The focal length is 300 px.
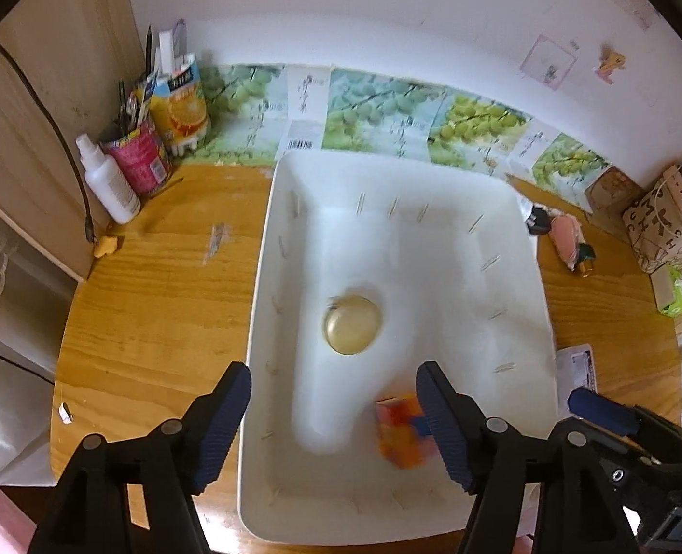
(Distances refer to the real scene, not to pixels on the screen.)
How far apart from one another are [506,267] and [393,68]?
281mm

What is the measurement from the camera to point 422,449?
0.184 metres

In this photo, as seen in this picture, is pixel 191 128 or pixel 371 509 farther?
pixel 191 128

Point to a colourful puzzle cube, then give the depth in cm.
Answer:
(400, 434), 18.7 cm

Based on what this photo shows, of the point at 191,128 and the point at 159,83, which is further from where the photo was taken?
the point at 191,128

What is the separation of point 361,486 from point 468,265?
0.260 m

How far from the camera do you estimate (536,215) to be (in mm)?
346

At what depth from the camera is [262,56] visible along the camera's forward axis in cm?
29.9

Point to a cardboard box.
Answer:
(663, 231)

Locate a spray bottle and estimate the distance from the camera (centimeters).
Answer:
[110, 186], 24.7 centimeters

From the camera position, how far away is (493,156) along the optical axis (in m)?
0.420

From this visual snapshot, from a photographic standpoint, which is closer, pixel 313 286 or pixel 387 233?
pixel 313 286

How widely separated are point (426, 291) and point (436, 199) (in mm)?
101

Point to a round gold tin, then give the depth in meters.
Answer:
[353, 324], 0.260 meters

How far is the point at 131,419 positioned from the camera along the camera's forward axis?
8.33 inches

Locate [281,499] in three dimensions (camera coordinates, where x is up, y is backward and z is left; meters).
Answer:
(-0.185, -0.193, 0.048)

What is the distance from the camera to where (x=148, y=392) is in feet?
0.744

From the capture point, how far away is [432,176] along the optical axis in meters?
0.274

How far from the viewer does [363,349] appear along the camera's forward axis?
0.876 ft

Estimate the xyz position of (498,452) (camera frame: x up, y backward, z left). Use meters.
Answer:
(-0.046, -0.060, -0.042)

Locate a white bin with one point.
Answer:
(277, 268)

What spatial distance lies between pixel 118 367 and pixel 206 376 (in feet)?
0.345
